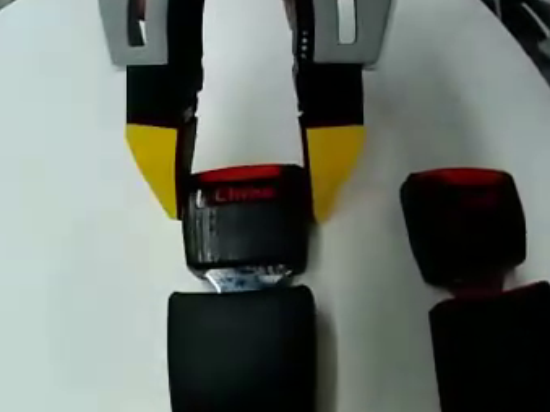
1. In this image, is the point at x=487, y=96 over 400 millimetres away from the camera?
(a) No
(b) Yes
a
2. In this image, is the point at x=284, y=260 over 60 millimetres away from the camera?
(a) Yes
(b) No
a
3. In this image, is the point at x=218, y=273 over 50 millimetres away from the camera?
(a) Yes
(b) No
a
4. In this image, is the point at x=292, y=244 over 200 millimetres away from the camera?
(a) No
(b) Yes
a
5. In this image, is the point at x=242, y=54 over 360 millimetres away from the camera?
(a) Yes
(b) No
b
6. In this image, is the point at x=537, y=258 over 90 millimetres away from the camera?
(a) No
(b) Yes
b
